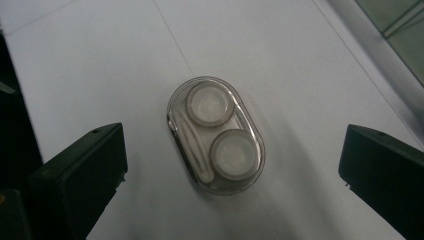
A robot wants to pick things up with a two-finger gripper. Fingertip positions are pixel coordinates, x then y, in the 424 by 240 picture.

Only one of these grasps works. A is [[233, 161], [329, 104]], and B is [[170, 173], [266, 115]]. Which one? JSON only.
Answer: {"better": "B", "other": "finger_hits_object"}

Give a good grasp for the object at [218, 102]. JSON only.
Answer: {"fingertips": [[165, 160], [264, 110]]}

